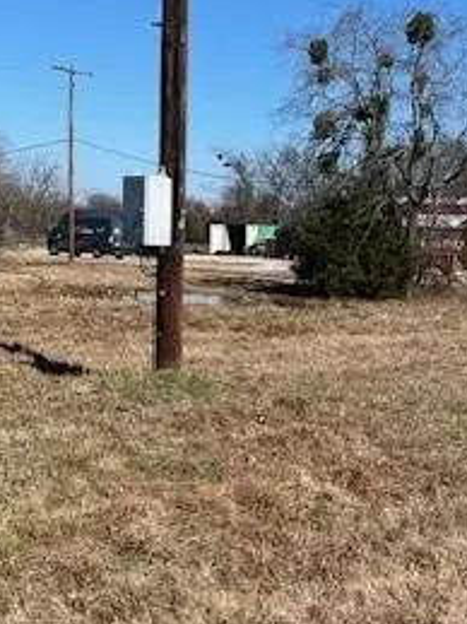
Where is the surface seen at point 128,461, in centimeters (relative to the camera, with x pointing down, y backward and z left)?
(99, -833, 69)

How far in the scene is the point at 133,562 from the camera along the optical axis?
6077 millimetres

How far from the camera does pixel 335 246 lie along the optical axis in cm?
2737

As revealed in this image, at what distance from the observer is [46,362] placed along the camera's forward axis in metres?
13.1

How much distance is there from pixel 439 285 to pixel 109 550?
24.3 meters

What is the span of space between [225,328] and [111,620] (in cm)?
1439

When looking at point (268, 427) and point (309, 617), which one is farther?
point (268, 427)

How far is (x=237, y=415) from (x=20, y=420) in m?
1.76

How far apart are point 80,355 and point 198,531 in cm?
763

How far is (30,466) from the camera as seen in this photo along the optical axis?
7958 mm

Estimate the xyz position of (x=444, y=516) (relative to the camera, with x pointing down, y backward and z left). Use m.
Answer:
(1.17, -7.16, -1.20)

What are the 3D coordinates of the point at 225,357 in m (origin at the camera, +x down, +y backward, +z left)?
(0.54, -14.87, 0.10)

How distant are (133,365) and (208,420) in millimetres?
3521

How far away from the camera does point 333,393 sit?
1182 cm

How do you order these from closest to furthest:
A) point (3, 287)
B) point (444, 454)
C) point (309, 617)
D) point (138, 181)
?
point (309, 617) < point (444, 454) < point (138, 181) < point (3, 287)

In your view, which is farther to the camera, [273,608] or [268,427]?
[268,427]

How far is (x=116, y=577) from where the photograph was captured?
5.80 meters

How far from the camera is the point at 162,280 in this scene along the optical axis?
11.9 metres

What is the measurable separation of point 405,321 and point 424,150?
935cm

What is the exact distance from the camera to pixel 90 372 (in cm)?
1240

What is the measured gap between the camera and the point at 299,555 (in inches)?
248

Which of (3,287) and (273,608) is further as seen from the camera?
(3,287)

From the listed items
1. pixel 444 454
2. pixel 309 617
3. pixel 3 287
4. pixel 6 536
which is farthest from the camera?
pixel 3 287
